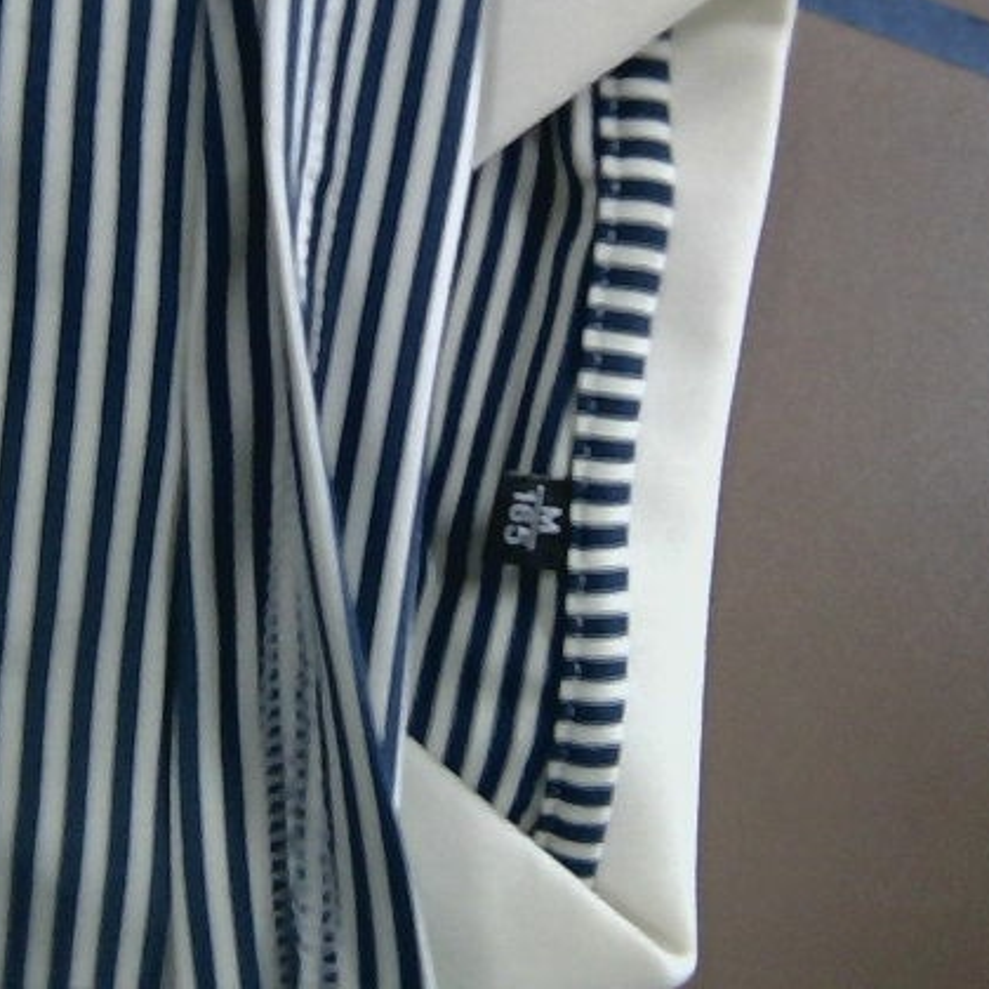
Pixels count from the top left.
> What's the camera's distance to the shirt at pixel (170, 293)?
14.7 centimeters
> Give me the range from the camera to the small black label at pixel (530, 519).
16.6 centimeters
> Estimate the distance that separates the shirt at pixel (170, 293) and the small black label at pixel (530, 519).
6.4 centimeters
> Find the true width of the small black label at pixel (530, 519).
1.1 centimeters
